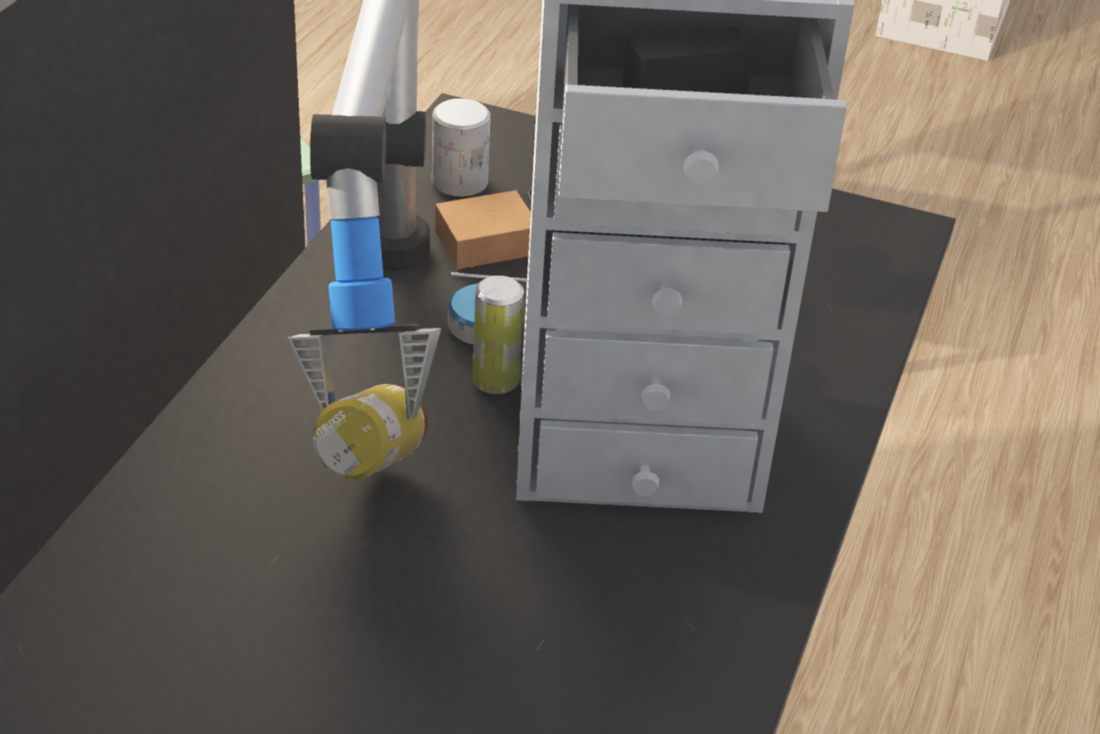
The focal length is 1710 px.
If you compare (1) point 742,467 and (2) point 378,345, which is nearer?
(1) point 742,467

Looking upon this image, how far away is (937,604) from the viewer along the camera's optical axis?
301.6 cm

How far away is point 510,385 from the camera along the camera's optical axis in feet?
6.340

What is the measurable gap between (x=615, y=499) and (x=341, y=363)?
0.384 m

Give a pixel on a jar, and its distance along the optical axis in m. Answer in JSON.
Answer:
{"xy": [367, 432], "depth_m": 1.699}

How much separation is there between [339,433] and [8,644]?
0.371 m

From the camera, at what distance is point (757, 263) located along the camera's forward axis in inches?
62.77

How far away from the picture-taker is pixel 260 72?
95.50 inches

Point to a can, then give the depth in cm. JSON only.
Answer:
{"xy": [498, 334], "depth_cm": 187.9}

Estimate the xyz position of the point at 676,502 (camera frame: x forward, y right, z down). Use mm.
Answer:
(1790, 132, 141)

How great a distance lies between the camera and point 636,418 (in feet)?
5.634

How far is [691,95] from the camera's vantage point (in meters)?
1.339

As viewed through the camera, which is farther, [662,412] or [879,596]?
[879,596]

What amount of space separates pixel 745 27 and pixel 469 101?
74.2 centimetres

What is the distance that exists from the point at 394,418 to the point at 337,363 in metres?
0.264

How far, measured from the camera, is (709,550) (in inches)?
69.48

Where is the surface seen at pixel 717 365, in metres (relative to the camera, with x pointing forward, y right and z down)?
(1.673, 0.163, -0.001)

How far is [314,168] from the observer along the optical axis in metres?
1.711

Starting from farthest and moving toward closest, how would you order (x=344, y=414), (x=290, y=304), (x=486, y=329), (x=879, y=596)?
(x=879, y=596) > (x=290, y=304) > (x=486, y=329) > (x=344, y=414)
